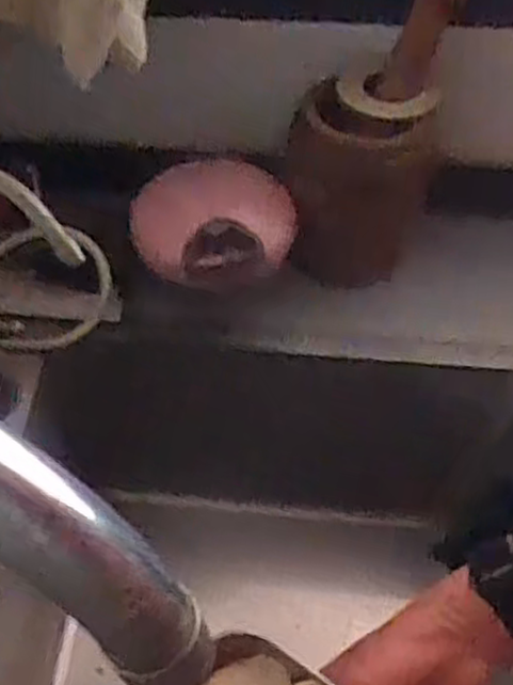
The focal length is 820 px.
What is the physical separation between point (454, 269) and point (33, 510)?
632 millimetres

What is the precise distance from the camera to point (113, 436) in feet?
2.432

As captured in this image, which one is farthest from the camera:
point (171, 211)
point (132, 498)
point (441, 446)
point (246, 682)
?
point (132, 498)

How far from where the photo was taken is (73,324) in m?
0.638

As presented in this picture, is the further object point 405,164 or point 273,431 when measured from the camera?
point 273,431

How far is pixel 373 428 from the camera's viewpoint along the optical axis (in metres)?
0.690

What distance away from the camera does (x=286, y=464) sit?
2.424 ft

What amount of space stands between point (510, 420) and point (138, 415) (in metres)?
0.308

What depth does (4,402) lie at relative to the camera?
590 millimetres

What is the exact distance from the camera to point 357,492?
747 mm

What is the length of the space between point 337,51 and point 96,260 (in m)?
0.242

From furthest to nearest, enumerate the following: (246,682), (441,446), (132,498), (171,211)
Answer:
(132,498)
(441,446)
(171,211)
(246,682)

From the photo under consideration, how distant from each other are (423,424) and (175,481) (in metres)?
0.241

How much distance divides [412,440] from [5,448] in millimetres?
577

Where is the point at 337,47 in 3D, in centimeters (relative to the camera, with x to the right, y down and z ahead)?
(5.8, -21.9, 65.7)

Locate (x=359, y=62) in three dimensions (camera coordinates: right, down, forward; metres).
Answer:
(0.076, -0.210, 0.665)

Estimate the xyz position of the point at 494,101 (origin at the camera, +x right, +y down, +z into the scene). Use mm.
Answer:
(181, -182, 685)

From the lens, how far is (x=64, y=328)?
2.096ft

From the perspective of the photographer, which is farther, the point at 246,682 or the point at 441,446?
the point at 441,446

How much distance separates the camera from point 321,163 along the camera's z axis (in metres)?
0.625

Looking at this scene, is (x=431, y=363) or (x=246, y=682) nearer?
(x=246, y=682)

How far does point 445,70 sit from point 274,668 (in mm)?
457

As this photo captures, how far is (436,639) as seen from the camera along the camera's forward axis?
17.31 inches
